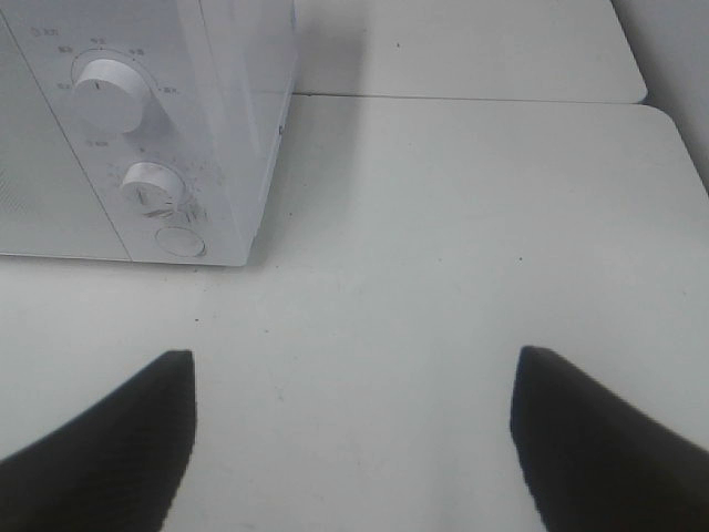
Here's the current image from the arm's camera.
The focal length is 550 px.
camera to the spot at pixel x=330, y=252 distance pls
470 mm

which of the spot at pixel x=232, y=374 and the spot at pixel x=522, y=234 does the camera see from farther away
the spot at pixel x=522, y=234

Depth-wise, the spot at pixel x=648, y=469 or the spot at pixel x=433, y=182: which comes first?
the spot at pixel x=648, y=469

